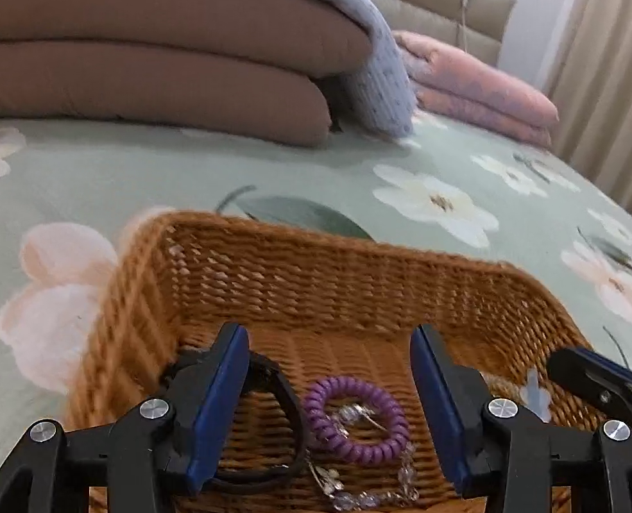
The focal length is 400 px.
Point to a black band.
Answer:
(299, 425)

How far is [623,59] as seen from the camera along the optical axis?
1.29 meters

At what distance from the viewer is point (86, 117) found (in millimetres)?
437

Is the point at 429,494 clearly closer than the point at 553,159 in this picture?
Yes

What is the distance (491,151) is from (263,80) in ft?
2.29

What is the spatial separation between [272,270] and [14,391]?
17.3 cm

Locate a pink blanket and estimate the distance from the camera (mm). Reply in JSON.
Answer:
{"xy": [476, 85], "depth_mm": 1104}

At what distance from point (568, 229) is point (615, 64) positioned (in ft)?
4.92

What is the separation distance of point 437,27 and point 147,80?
1544mm

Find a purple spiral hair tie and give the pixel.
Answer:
(357,422)

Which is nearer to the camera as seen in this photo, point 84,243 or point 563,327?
point 563,327

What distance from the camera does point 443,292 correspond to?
0.889 ft

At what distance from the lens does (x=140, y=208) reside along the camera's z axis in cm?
32.8

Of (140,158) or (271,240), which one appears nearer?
(271,240)

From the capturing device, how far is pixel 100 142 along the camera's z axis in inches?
15.88

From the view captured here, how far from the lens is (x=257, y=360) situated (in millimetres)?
170

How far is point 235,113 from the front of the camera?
0.50 meters

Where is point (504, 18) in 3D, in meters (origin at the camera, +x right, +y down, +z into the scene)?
(0.933, -1.170, 1.545)

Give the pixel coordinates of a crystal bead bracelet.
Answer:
[373,496]

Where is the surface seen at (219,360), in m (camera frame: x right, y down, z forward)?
(-0.025, 0.028, 0.100)

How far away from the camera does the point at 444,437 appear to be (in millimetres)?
82

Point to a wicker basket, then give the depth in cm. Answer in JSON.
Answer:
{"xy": [341, 252], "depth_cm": 24.8}
